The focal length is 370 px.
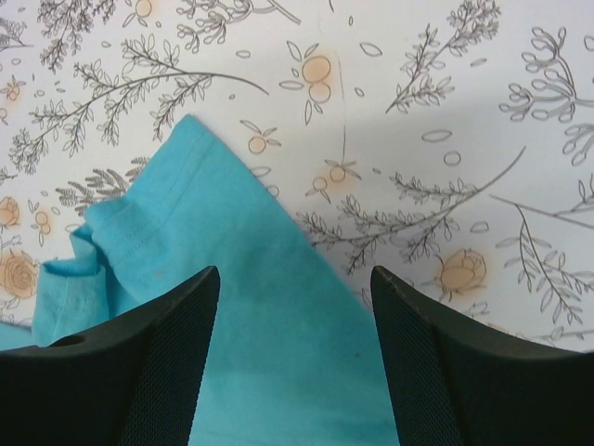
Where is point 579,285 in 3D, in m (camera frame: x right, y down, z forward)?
(0.111, 0.023, 0.142)

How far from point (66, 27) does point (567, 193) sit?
25.0 centimetres

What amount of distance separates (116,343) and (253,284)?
10.6 cm

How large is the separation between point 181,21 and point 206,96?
38 millimetres

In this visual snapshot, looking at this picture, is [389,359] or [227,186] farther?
[227,186]

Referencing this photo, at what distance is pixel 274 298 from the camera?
175 mm

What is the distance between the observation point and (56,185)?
20.4 centimetres

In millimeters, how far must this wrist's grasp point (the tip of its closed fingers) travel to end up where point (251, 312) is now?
43

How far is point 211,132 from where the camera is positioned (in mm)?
174

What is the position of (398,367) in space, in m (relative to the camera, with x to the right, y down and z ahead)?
(0.031, 0.042, 0.110)

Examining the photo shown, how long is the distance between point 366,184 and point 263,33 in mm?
82

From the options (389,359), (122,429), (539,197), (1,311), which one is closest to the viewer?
(122,429)

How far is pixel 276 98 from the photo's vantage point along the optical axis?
0.165 meters

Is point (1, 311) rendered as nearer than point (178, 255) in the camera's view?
No

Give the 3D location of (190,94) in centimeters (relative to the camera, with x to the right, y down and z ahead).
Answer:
(-5.2, -6.4, 17.6)

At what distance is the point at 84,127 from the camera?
194 mm

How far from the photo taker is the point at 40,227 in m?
0.211

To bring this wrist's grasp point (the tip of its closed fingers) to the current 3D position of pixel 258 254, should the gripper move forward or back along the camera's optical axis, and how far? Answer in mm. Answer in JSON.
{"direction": "forward", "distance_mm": 25}

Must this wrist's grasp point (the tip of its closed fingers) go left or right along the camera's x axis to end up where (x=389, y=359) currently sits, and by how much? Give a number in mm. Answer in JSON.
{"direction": "right", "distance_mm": 32}

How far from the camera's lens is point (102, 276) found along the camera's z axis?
17.7cm

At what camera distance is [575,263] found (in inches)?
5.57

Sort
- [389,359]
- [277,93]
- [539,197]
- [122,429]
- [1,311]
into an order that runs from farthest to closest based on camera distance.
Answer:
[1,311]
[277,93]
[539,197]
[389,359]
[122,429]

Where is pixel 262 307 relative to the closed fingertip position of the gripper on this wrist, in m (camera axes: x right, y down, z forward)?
(-0.016, 0.020, 0.028)

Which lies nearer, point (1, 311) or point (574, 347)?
point (574, 347)

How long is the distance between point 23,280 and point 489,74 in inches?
10.64

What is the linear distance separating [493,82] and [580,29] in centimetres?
3.2

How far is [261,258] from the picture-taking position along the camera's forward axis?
17.4cm
